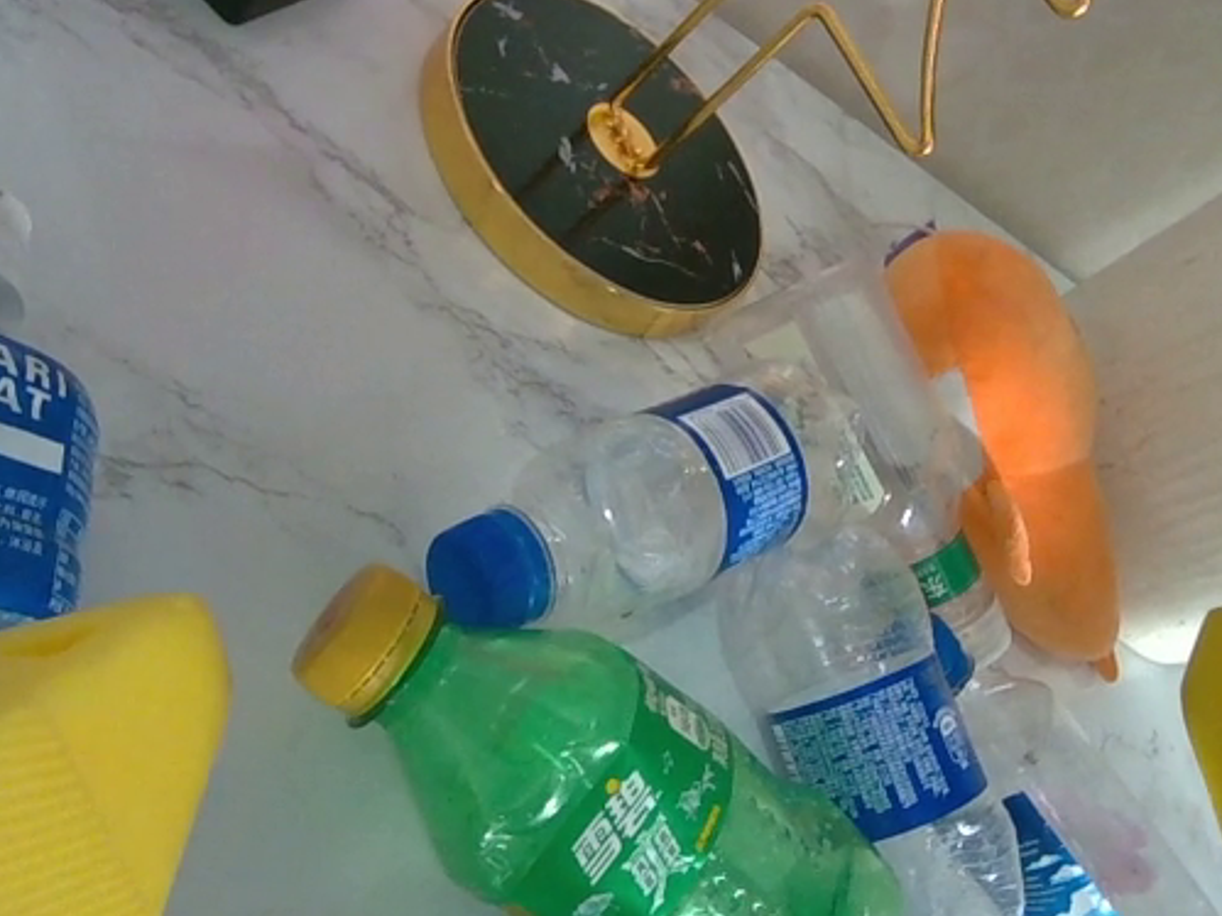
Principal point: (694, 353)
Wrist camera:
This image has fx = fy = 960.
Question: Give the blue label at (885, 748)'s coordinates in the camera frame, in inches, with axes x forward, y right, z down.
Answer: (10.9, 2.2, 4.5)

